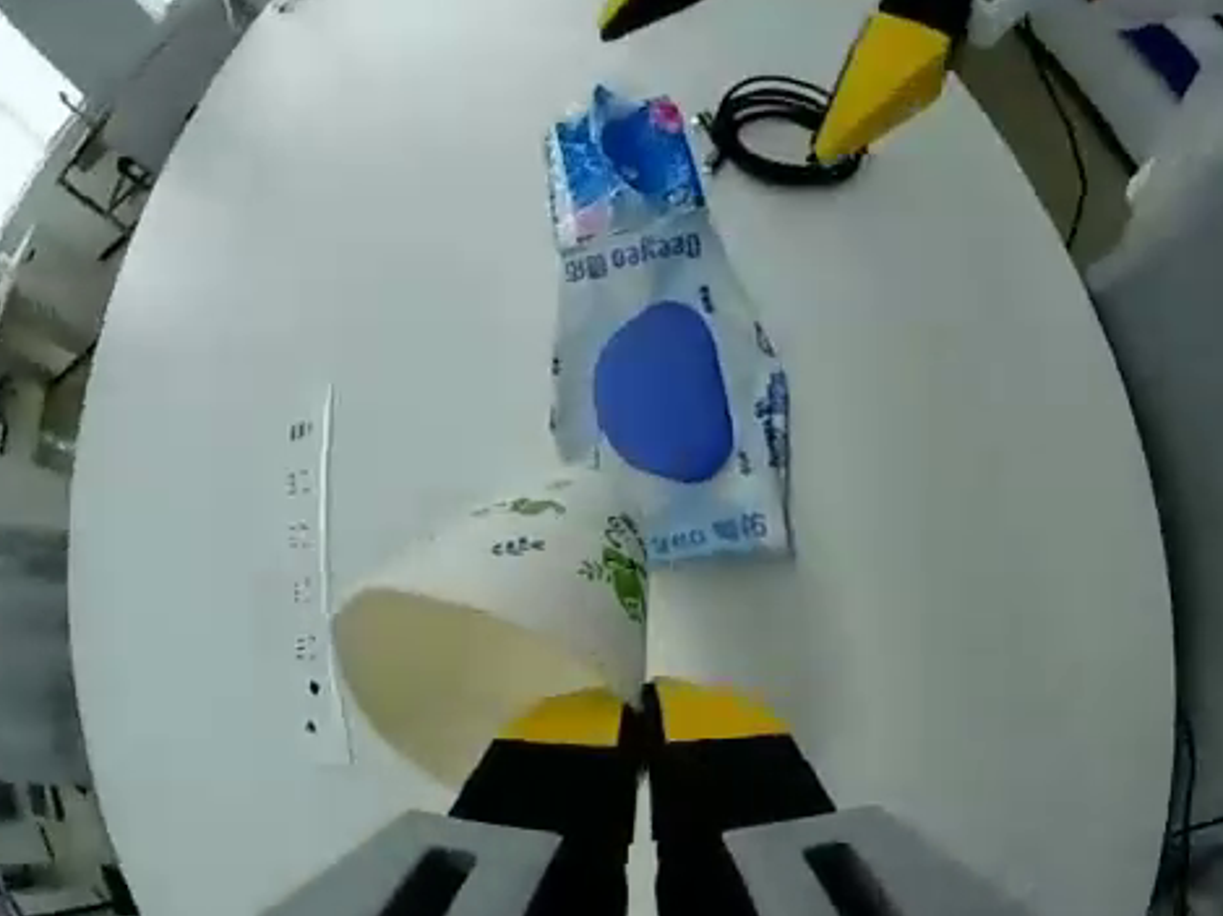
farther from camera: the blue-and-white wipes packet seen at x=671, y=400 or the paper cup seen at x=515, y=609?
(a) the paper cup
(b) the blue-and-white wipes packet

(b) the blue-and-white wipes packet

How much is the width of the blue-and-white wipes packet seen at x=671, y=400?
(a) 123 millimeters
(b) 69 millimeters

(a) 123 millimeters

